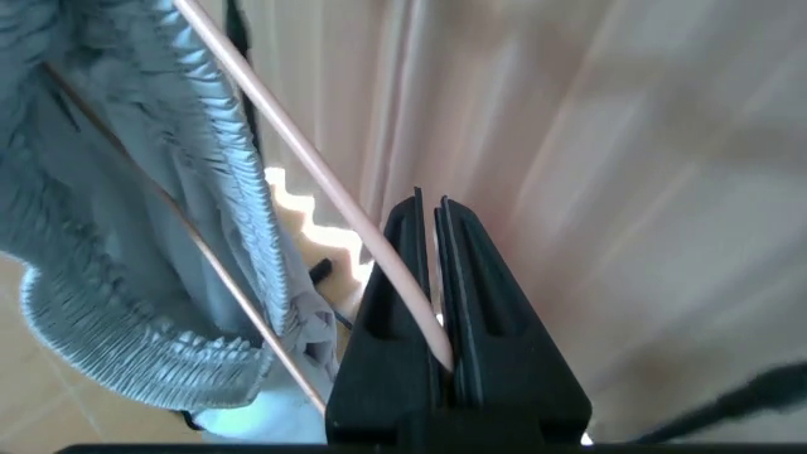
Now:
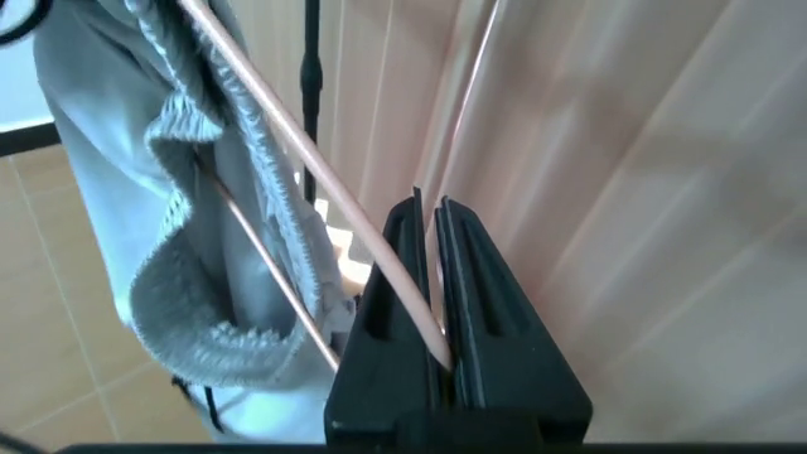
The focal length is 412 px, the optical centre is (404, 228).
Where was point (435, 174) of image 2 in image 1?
[388, 127]
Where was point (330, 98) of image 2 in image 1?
[268, 58]
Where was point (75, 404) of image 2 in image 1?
[47, 407]
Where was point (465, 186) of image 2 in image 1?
[418, 135]
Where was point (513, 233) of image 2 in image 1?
[470, 177]
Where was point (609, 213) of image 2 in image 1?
[559, 147]
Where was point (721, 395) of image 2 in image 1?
[673, 306]
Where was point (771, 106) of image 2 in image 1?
[701, 22]
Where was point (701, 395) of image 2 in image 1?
[655, 308]
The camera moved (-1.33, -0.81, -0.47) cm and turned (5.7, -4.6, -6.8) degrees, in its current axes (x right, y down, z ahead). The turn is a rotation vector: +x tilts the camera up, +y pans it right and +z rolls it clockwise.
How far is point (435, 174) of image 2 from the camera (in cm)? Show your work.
In image 1: (388, 127)
Lens distortion: small
With the camera's turn undone = (388, 127) rotated by (-5.7, 4.6, 6.8) degrees = (430, 170)
Disparity in x = 430 - 435 = -5 px, too small to triangulate
Depth by eye: about 86.1 cm
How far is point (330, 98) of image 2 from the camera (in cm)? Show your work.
In image 1: (268, 58)
Lens distortion: small
With the camera's turn undone = (268, 58) rotated by (-5.7, 4.6, 6.8) degrees = (325, 95)
Disparity in x = 325 - 330 = -5 px, too small to triangulate
Depth by eye: about 97.6 cm
